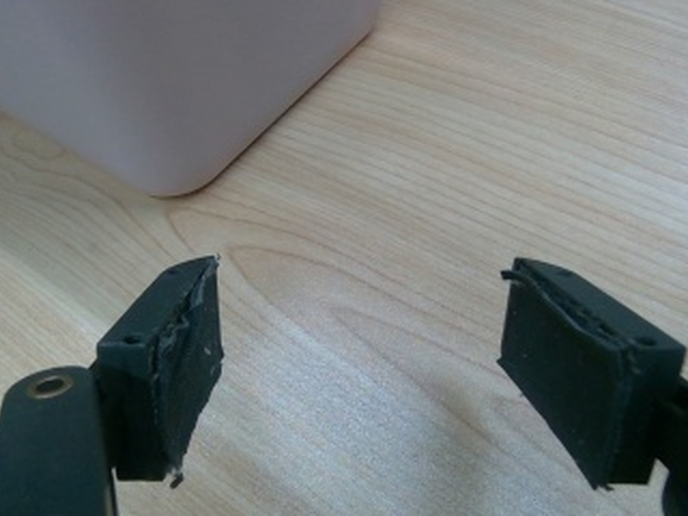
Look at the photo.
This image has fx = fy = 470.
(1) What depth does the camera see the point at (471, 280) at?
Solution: 14.6 centimeters
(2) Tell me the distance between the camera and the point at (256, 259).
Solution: 14.9 centimeters
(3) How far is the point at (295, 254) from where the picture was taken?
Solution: 15.0 centimeters
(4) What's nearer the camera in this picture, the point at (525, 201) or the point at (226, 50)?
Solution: the point at (226, 50)
